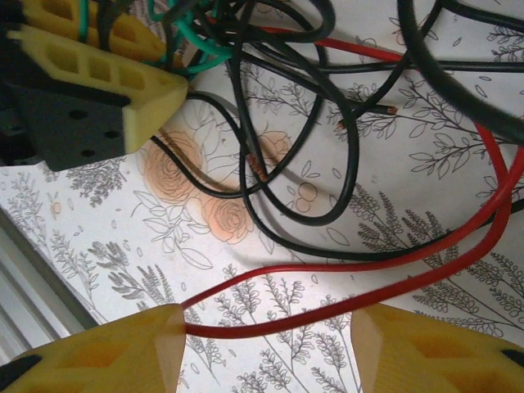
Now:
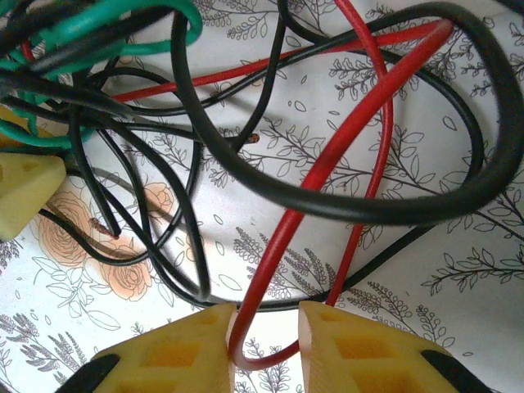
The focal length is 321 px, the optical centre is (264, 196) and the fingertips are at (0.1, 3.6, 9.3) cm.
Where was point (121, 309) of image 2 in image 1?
[216, 250]
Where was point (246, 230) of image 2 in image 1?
[364, 187]
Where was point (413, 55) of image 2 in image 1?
out of view
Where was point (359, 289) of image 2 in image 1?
[479, 259]
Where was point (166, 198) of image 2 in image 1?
[284, 147]
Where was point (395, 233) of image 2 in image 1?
out of view
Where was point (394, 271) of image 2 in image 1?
[517, 245]
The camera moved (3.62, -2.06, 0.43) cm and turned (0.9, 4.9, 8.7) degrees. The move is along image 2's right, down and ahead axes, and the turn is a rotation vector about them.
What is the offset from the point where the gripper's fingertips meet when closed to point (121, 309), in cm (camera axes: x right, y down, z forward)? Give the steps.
Same point in image 1: (216, 250)
Lens distortion: small
Corrected for the turn = (216, 250) rotated by (-0.9, -4.9, -8.7) degrees = (197, 265)
Disparity in x = 197 − 121 = 76 px
Pixels from centre = 197 − 264 = -67 px
Depth = (focal length × move right − pixels from centre × move ahead) ÷ disparity = (321 × 3.62 − (-67) × 0.43) ÷ 76 = (1162.02 − (-28.81)) ÷ 76 = 1190.83 ÷ 76 = 15.7 cm
Right of the camera = (x − centre x) × depth ÷ focal length = (121 − 264) × 15.7 ÷ 321 = -7.0 cm
Down from the camera = (y − centre y) × depth ÷ focal length = (309 − 196) × 15.7 ÷ 321 = 5.5 cm
Offset = (right, down, depth) − fingertips = (-7.0, 5.5, 15.7) − (0.1, 3.6, 9.3) = (-7.1, 1.9, 6.4) cm
Would closing now pinch that exact spot? no
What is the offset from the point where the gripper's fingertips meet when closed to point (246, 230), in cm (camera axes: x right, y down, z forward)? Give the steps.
Same point in image 1: (364, 187)
Lens distortion: small
Corrected for the turn = (364, 187) rotated by (-0.9, -4.9, -8.7) degrees = (333, 180)
Disparity in x = 333 − 246 = 87 px
Pixels from centre = 333 − 264 = 69 px
Depth = (focal length × move right − pixels from centre × move ahead) ÷ disparity = (321 × 3.62 − 69 × 0.43) ÷ 87 = (1162.02 − 29.67) ÷ 87 = 1132.35 ÷ 87 = 13.0 cm
Right of the camera = (x − centre x) × depth ÷ focal length = (246 − 264) × 13.0 ÷ 321 = -0.7 cm
Down from the camera = (y − centre y) × depth ÷ focal length = (230 − 196) × 13.0 ÷ 321 = 1.4 cm
Offset = (right, down, depth) − fingertips = (-0.7, 1.4, 13.0) − (0.1, 3.6, 9.3) = (-0.8, -2.2, 3.7) cm
Would closing now pinch that exact spot? no
